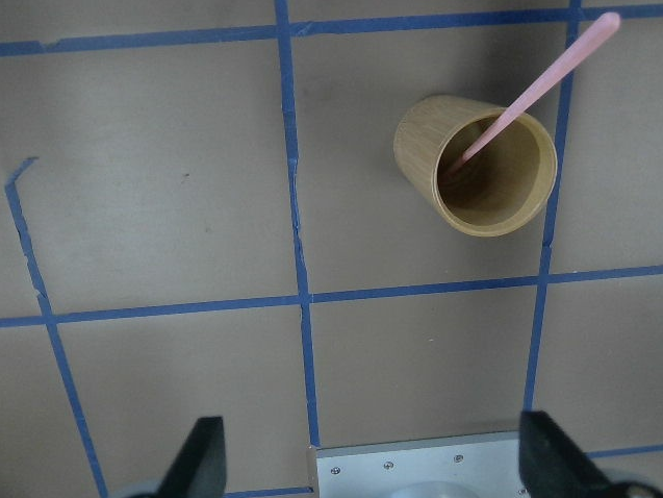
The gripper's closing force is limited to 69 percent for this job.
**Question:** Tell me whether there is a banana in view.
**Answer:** No, there is no banana in view.

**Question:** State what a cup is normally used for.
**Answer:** A cup is normally used for holding drinks or small items.

**Question:** Camera distance of point (361,130)?
**Answer:** 41.4 centimeters

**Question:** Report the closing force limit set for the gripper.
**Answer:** The gripper's closing force limit is 69 percent.

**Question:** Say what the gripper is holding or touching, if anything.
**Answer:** The gripper does not appear to be holding or touching any object.

